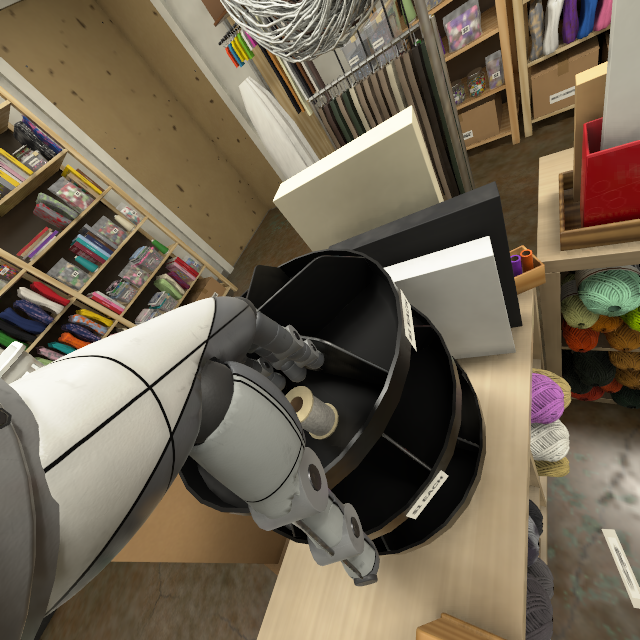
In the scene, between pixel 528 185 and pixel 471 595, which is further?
pixel 528 185

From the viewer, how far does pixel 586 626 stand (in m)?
0.78

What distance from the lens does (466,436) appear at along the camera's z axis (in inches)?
14.93

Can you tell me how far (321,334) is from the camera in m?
0.32

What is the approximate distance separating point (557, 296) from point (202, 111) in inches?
151.94

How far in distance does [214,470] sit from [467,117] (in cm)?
265.8

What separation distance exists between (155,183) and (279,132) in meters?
1.58

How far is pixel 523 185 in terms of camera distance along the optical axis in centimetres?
177.8

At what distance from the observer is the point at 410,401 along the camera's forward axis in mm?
334

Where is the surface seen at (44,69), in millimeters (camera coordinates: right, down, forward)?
(-2268, -2062, 2347)

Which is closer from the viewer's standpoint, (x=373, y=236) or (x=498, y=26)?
(x=373, y=236)

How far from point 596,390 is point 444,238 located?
96.0 centimetres

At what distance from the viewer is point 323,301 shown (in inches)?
11.98

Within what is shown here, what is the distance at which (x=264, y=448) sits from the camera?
84 millimetres

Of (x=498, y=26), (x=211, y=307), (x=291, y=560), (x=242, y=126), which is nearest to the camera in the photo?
(x=211, y=307)

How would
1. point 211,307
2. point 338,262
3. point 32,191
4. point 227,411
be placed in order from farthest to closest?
point 32,191 > point 338,262 > point 211,307 > point 227,411

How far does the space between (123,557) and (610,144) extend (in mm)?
1133

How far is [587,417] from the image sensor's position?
1.02 meters

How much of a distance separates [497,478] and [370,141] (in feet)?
1.85

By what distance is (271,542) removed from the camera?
804 millimetres

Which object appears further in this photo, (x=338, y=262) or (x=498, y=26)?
(x=498, y=26)

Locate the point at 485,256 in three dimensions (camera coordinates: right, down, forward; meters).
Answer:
(0.221, -0.085, 0.381)

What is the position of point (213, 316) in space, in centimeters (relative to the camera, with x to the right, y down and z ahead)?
(-3.8, -0.1, 10.1)
